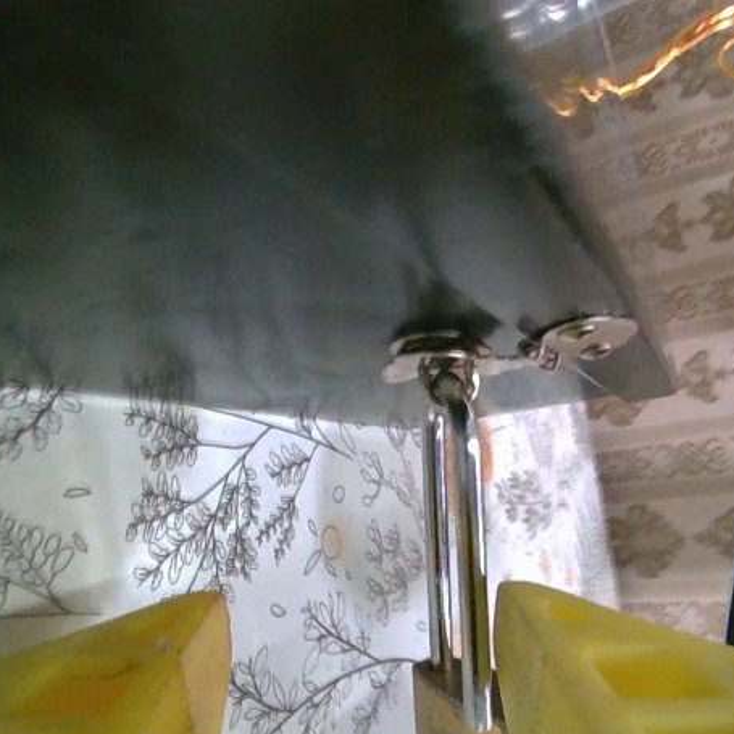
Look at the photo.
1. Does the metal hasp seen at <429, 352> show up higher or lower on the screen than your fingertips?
higher
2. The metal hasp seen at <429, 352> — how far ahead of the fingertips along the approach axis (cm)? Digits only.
2.9
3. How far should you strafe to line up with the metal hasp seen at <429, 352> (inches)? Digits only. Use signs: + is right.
+0.5
